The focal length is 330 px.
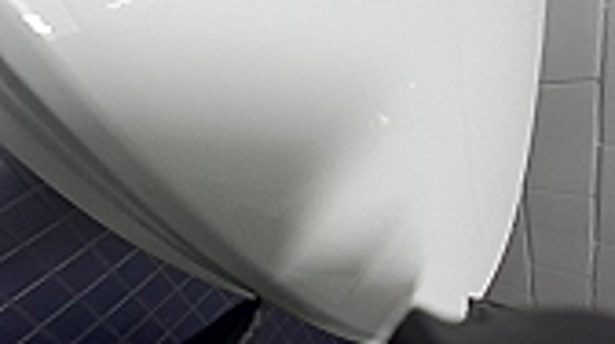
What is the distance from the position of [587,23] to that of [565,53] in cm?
3.2

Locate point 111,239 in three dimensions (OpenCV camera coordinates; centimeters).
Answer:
(-28.4, 8.8, 48.5)

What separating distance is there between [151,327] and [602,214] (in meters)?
0.678

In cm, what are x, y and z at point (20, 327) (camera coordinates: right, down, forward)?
(-36.5, 19.0, 42.0)

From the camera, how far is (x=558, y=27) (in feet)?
1.146

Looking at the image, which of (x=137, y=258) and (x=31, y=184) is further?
(x=137, y=258)

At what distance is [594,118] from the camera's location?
14.72 inches

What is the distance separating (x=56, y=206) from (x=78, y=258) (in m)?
0.078

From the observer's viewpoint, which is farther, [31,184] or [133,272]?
[133,272]

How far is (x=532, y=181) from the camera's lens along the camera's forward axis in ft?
1.508

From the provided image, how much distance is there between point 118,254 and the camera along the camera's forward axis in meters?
0.494

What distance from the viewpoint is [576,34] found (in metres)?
0.344

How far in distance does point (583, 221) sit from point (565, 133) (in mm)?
137

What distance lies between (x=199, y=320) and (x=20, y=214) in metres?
0.326

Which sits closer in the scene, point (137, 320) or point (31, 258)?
point (31, 258)

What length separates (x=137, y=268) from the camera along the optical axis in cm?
51.4

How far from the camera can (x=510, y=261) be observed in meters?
0.564

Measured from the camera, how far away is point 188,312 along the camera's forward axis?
1.897ft

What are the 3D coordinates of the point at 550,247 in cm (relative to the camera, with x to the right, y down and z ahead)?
(38.0, 10.2, 49.8)

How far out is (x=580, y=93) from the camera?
1.210 ft

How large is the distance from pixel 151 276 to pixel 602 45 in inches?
25.86
